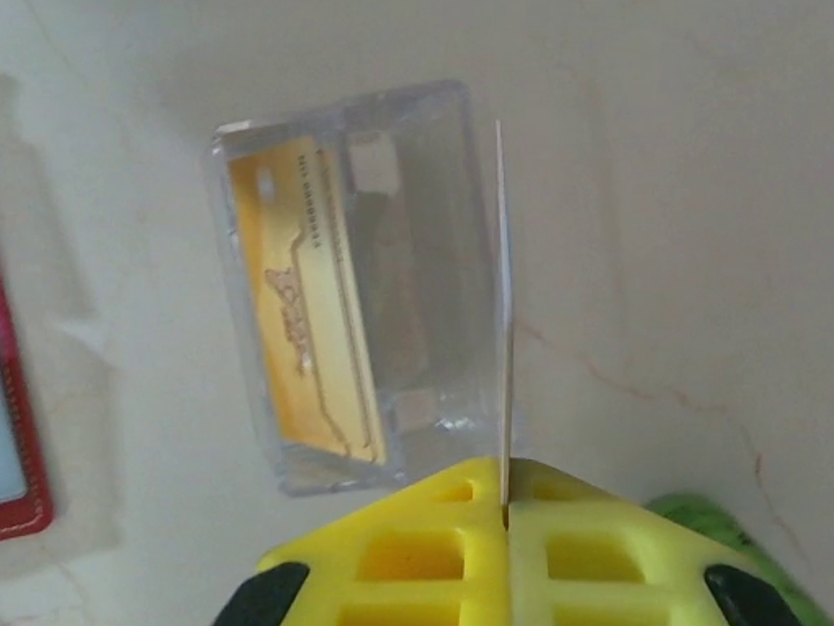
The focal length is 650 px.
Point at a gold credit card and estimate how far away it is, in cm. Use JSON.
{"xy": [288, 188], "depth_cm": 17.5}
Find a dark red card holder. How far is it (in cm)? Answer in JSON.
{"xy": [26, 515], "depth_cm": 20.9}
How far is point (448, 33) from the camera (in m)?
0.214
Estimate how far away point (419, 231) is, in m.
0.218
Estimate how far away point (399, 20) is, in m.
0.212
